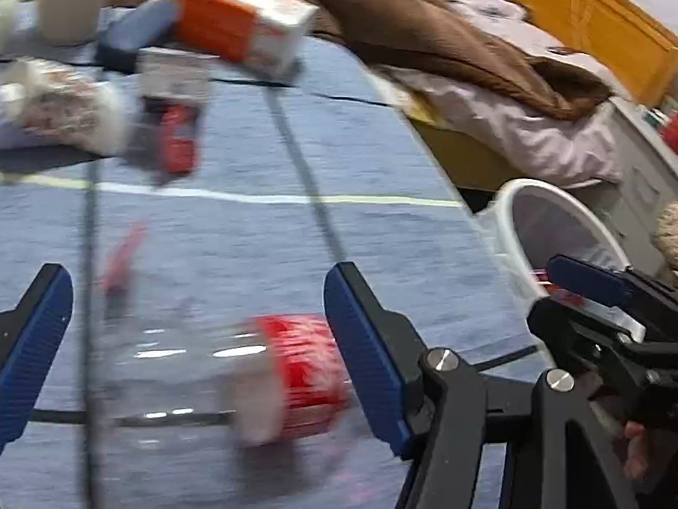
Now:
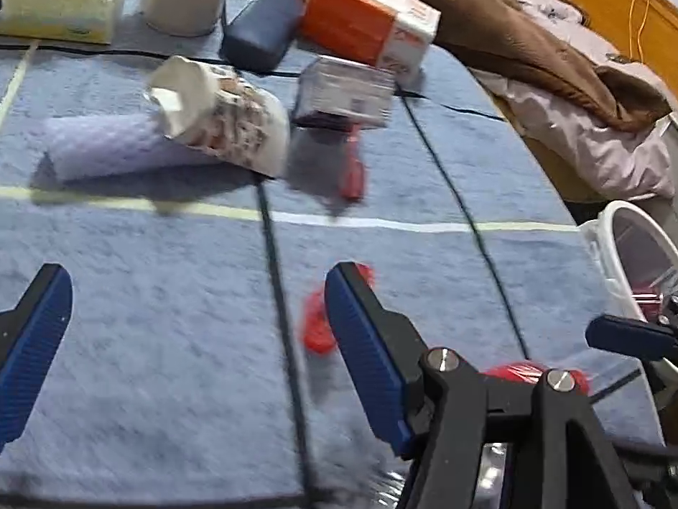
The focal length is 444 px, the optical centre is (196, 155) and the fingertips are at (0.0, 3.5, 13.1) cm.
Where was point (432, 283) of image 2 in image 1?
[252, 247]
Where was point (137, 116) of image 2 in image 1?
out of view
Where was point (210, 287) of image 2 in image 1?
[32, 238]
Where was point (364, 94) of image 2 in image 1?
[186, 78]
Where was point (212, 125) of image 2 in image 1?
[39, 110]
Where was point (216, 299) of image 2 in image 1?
[35, 247]
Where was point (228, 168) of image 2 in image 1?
[68, 148]
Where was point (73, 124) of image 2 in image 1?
out of view
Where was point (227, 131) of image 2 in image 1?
[53, 116]
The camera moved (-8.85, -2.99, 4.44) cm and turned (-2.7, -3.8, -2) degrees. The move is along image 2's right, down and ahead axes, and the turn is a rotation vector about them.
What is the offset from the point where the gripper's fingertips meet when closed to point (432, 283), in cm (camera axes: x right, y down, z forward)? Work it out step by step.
Match in image 1: (252, 247)
Lens distortion: too large to triangulate
Estimated depth ≈ 23.0 cm
Right of the camera ≈ 14.1 cm
Down from the camera ≈ 7.6 cm
From the fingertips = (right, down, depth) − fingertips = (14.1, 7.6, 23.0) − (0.0, 3.5, 13.1) = (14.1, 4.1, 9.9) cm
Would the fingertips close on that exact spot? no
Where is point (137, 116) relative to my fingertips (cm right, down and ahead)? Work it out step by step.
Match in image 1: out of view, so can't triangulate
Estimated depth ≈ 23.9 cm
Right of the camera = (x − centre x) × depth / focal length = (137 − 196) × 23.9 / 444 = -3.2 cm
Down from the camera = (y − centre y) × depth / focal length = (116 − 155) × 23.9 / 444 = -2.1 cm
From the fingertips = (right, down, depth) − fingertips = (-3.2, -2.1, 23.9) − (0.0, 3.5, 13.1) = (-3.2, -5.6, 10.8) cm
Would the fingertips close on that exact spot? no
